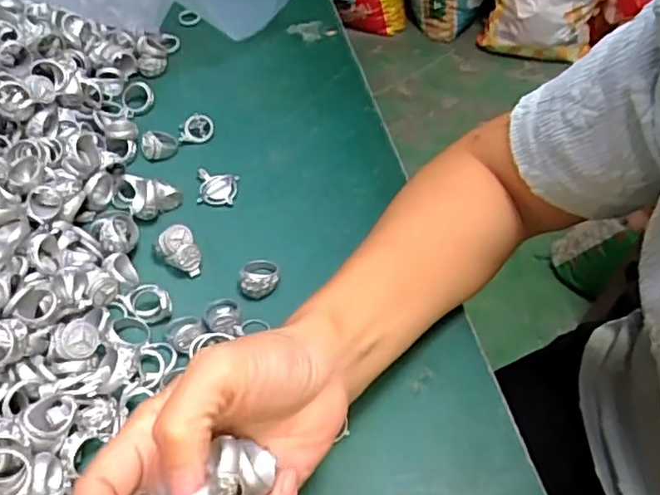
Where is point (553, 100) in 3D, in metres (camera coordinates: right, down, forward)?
(0.124, -0.082, 0.335)

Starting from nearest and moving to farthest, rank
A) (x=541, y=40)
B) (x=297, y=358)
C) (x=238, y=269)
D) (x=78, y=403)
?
1. (x=297, y=358)
2. (x=78, y=403)
3. (x=238, y=269)
4. (x=541, y=40)

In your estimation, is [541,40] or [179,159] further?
[541,40]

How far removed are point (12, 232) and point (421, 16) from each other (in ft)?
5.989

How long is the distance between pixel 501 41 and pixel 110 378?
1.836m

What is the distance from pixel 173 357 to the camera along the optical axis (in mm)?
347

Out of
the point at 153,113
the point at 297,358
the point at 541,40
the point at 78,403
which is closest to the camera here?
the point at 297,358

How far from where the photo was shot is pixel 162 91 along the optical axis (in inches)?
19.87

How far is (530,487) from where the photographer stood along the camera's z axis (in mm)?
315

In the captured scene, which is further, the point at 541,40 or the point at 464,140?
the point at 541,40

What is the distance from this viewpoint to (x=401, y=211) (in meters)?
0.355

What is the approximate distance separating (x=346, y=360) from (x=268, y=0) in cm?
41.0

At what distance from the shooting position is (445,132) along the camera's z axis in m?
1.723

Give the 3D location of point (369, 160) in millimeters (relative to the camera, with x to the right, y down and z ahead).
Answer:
(30, -66, 461)

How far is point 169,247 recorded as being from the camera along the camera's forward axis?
1.257 ft

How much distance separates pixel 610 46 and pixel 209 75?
32.7 centimetres

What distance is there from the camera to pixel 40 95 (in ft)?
1.440

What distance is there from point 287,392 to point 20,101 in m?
0.309

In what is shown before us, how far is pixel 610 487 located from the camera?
445 millimetres

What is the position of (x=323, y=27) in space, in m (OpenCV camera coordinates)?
(-0.006, -0.211, 0.577)

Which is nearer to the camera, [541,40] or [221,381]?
[221,381]

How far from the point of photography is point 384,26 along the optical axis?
1.995m

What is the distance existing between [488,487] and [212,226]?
23.3 cm
